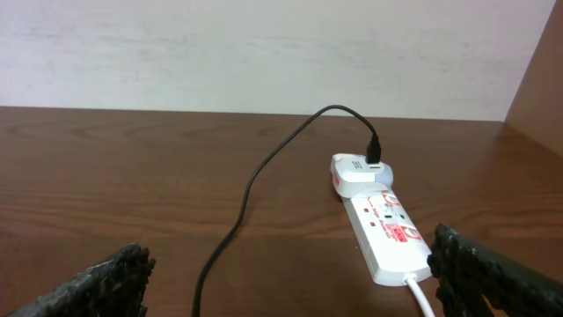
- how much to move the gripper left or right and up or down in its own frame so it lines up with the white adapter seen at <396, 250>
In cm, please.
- right 11.4cm and down 12.7cm
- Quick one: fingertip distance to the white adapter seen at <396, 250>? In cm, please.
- 22.3cm
